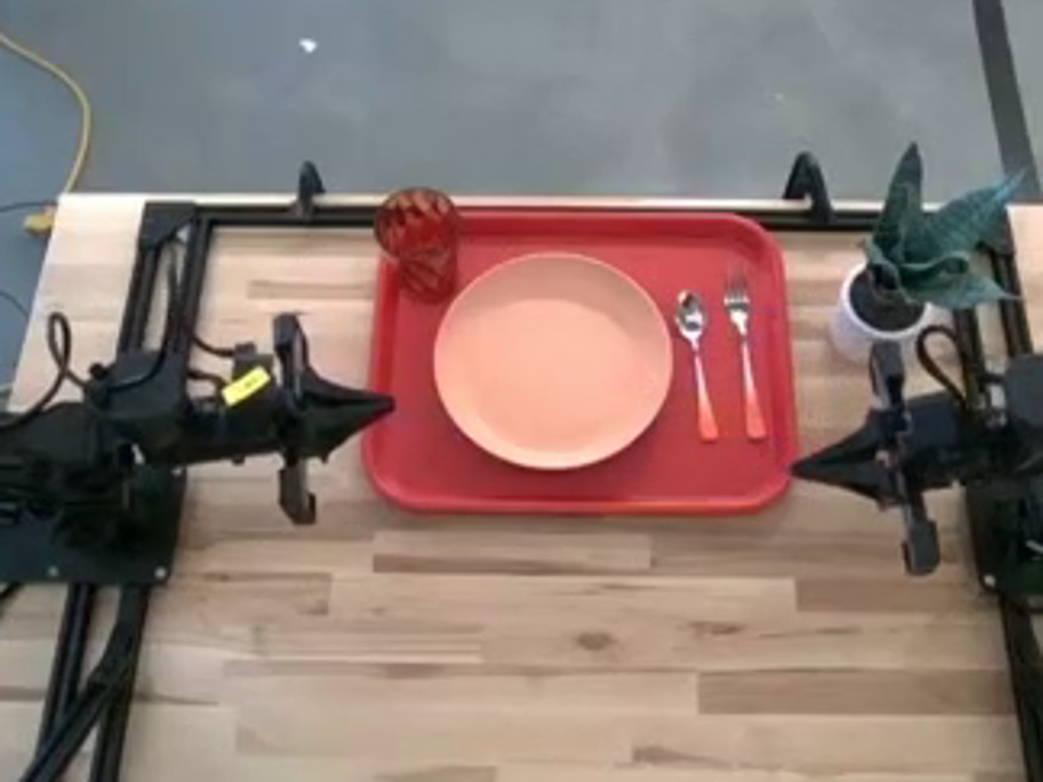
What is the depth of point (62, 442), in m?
0.830
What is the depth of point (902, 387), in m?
0.820
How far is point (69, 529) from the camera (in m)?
0.919
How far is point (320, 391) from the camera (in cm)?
86.9
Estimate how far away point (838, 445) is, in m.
0.804
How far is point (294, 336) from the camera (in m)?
0.882
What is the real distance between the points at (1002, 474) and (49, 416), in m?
0.753
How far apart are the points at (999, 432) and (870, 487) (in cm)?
10.5
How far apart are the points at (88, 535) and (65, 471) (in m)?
0.135
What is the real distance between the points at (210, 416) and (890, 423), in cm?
54.7
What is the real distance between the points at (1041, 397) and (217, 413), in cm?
63.1
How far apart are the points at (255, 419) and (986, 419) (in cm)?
56.8
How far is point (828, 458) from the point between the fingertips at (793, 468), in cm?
2.9
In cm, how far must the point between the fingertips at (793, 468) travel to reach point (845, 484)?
4.2
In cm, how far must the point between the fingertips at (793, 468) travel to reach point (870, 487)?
6.2
